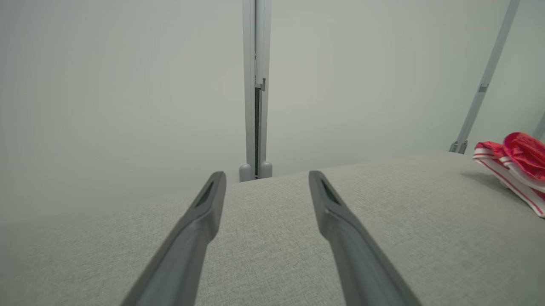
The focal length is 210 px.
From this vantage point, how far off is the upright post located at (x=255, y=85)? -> The distance from the camera to the upright post located at (x=255, y=85) is 61.3 centimeters.
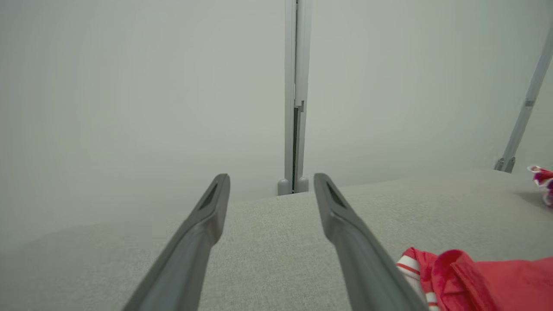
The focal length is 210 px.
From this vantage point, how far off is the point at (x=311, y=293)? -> The distance from the camera to the point at (x=311, y=293) is 21.9 centimeters.
